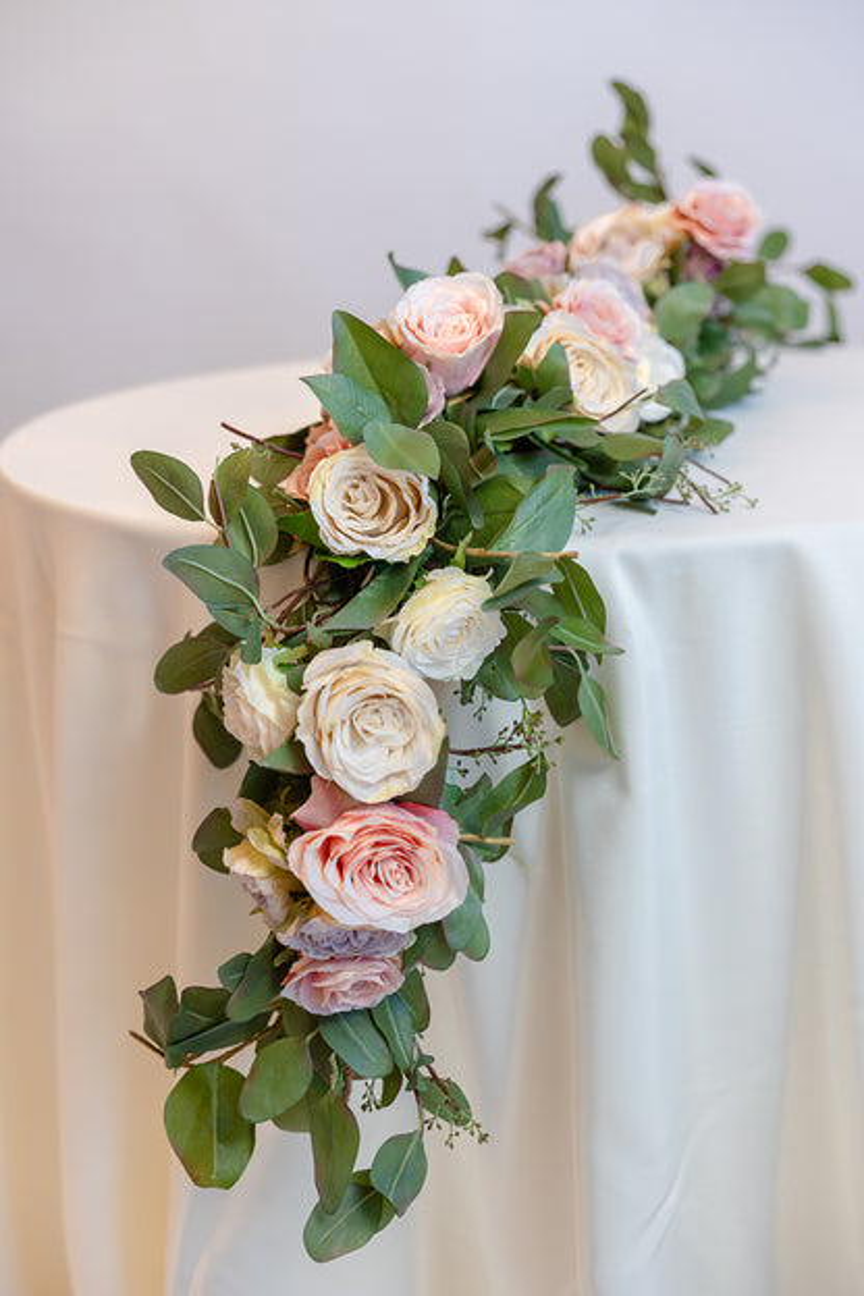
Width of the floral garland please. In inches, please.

11.8 inches

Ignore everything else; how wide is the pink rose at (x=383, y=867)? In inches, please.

3.6 inches

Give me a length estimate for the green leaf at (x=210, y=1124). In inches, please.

2.7 inches

